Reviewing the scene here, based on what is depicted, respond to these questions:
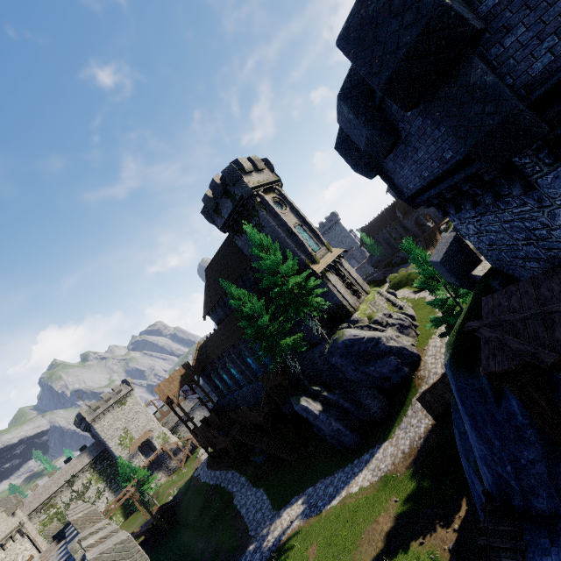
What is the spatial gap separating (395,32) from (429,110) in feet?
4.34

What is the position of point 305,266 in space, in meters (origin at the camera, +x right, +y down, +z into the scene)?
(2.61, -1.42, 29.36)

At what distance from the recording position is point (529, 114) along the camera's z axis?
13.9 ft

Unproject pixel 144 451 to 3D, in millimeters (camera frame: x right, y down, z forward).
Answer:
(-32862, 41315, 67625)

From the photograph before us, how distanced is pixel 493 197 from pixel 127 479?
197 feet

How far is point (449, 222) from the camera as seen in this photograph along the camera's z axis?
54125 mm

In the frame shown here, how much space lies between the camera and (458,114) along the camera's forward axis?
4.73 metres

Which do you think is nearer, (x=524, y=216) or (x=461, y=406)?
(x=524, y=216)

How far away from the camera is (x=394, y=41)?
4.48 m

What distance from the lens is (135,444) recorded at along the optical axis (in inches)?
2387

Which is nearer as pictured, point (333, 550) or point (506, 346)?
point (506, 346)

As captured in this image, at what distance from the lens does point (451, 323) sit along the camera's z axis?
686 inches

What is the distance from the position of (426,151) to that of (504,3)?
8.06 ft

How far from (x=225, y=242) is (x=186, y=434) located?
181 ft

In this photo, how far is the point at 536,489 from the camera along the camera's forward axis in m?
6.83

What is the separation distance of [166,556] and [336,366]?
104ft

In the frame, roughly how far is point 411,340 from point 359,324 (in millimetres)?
5226

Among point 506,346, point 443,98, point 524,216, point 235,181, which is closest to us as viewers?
point 443,98

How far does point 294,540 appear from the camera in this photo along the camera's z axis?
21.1 meters

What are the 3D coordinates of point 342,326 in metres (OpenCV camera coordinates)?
(5.71, 4.25, 25.92)

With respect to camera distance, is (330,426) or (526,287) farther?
(330,426)

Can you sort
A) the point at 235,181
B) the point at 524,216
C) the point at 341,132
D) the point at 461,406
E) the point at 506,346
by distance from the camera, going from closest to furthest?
the point at 506,346 < the point at 524,216 < the point at 461,406 < the point at 341,132 < the point at 235,181

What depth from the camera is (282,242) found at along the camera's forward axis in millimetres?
29609
